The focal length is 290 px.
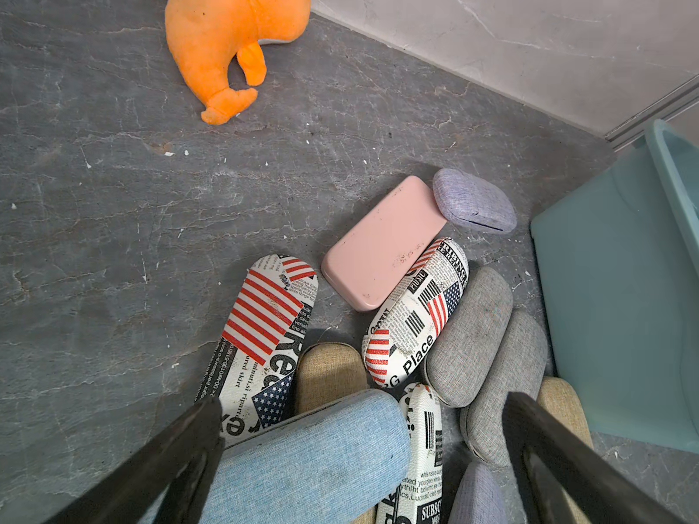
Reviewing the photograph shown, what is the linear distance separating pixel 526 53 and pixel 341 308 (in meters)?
0.56

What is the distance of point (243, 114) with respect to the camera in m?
0.32

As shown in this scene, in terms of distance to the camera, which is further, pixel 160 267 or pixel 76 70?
pixel 76 70

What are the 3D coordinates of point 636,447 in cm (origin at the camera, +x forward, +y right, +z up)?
(37.0, 37.4, -22.6)

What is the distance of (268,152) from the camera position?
0.32 metres

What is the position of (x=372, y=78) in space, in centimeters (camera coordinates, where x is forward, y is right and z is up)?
(41.9, 3.5, 25.2)

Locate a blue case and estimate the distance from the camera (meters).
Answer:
(309, 462), 0.179 meters

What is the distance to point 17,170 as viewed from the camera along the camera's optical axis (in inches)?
9.40

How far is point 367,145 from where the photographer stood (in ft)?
1.23

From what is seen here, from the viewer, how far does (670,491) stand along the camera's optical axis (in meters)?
0.37

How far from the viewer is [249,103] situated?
311 millimetres

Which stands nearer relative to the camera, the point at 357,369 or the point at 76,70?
the point at 357,369

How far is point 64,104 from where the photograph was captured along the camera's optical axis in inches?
10.45

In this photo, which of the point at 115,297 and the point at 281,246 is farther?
the point at 281,246

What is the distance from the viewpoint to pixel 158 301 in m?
0.24

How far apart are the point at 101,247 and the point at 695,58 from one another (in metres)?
0.95

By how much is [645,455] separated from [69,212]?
0.68 meters

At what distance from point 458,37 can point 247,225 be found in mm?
477
